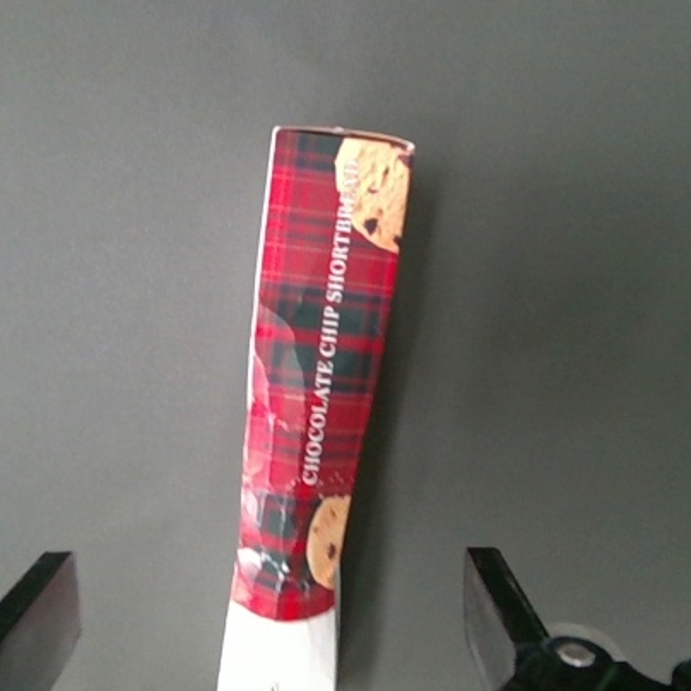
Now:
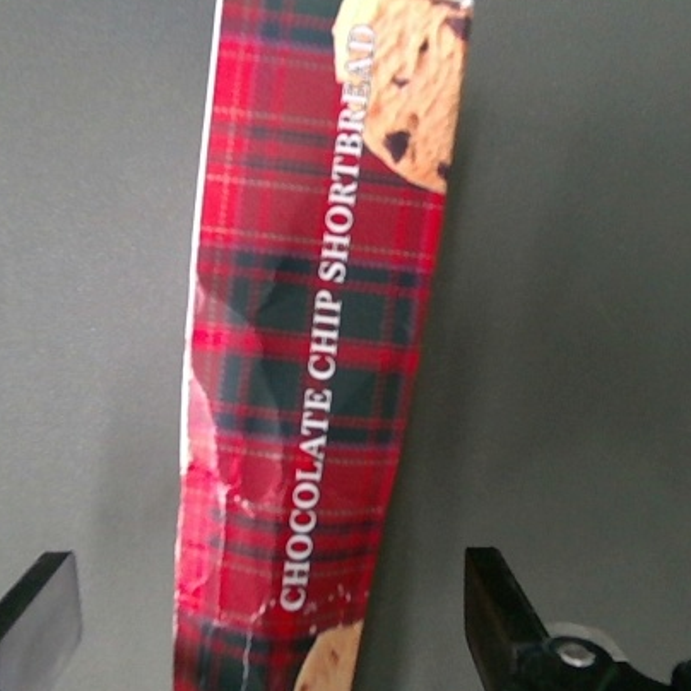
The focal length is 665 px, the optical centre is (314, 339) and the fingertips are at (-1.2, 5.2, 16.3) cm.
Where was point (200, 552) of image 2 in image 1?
[259, 452]
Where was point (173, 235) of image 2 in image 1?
[230, 253]
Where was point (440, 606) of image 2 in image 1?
[413, 520]
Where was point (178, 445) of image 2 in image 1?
[245, 392]
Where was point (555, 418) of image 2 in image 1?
[498, 384]
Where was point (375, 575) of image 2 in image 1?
[359, 476]
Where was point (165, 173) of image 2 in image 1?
[225, 211]
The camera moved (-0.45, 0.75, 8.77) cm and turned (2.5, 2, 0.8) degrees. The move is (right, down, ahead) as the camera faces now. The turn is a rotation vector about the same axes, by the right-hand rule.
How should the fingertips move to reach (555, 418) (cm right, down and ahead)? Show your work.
Same point in image 1: (498, 384)
Lens distortion: small
Without the rotation = (498, 384) rotated by (-2.5, -2, -0.8) degrees = (475, 410)
Parallax in x = 475 − 555 = -80 px
Pixels from centre = 475 − 314 = 161 px
Depth = (focal length × move right − pixels from centre × move ahead) / parallax = (665 × (-0.45) − 161 × 8.77) / (-80) = (-299.25 − 1411.97) / (-80) = -1711.22 / (-80) = 21.4 cm
Right of the camera = (x − centre x) × depth / focal length = (555 − 314) × 21.4 / 665 = 7.8 cm
Down from the camera = (y − centre y) × depth / focal length = (418 − 339) × 21.4 / 665 = 2.5 cm
From the fingertips = (right, down, depth) − fingertips = (7.8, 2.5, 21.4) − (-1.2, 5.2, 16.3) = (9.0, -2.7, 5.1) cm
Between the fingers? no
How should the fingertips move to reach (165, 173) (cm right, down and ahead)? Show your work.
Same point in image 1: (225, 211)
Lens distortion: small
Without the rotation = (225, 211) rotated by (-2.5, -2, -0.8) degrees = (200, 242)
Parallax in y = 242 − 173 = 69 px
Pixels from centre = 242 − 339 = -97 px
Depth = (focal length × move down − pixels from centre × move ahead) / parallax = (665 × 0.75 − (-97) × 8.77) / 69 = (498.75 − (-850.69)) / 69 = 1349.44 / 69 = 19.6 cm
Right of the camera = (x − centre x) × depth / focal length = (165 − 314) × 19.6 / 665 = -4.4 cm
Down from the camera = (y − centre y) × depth / focal length = (173 − 339) × 19.6 / 665 = -4.9 cm
From the fingertips = (right, down, depth) − fingertips = (-4.4, -4.9, 19.6) − (-1.2, 5.2, 16.3) = (-3.2, -10.1, 3.3) cm
Between the fingers? no
